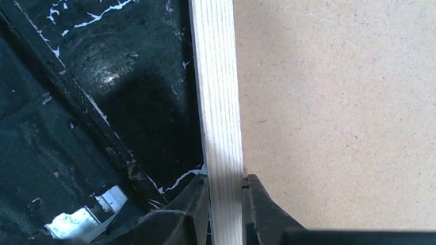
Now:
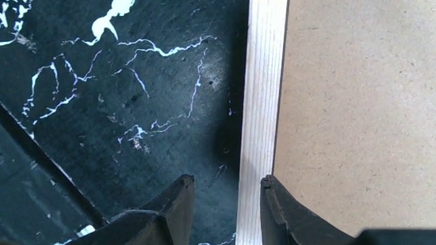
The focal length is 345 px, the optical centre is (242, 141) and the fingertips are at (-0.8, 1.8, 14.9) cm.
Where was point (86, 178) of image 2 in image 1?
[127, 116]
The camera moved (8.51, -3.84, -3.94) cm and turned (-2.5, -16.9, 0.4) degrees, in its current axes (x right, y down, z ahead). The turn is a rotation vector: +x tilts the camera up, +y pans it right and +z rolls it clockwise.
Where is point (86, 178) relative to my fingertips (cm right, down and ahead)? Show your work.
In image 1: (127, 116)
Lens distortion: small
Without the rotation = (127, 116) rotated by (2.5, 16.9, -0.4) degrees = (232, 103)
Shift in x = 232 − 86 = 146 px
Pixels from centre = 232 − 242 = -10 px
Depth = (focal length × move right − pixels from centre × move ahead) ÷ shift = (345 × 8.51 − (-10) × (-3.94)) ÷ 146 = (2935.95 − 39.4) ÷ 146 = 2896.55 ÷ 146 = 19.8 cm
Right of the camera = (x − centre x) × depth ÷ focal length = (86 − 242) × 19.8 ÷ 345 = -9.0 cm
Down from the camera = (y − centre y) × depth ÷ focal length = (178 − 141) × 19.8 ÷ 345 = 2.1 cm
Offset = (right, down, depth) − fingertips = (-9.0, 2.1, 19.8) − (-0.8, 1.8, 14.9) = (-8.2, 0.3, 4.9) cm
If I closed now, would that point be between the fingertips? no
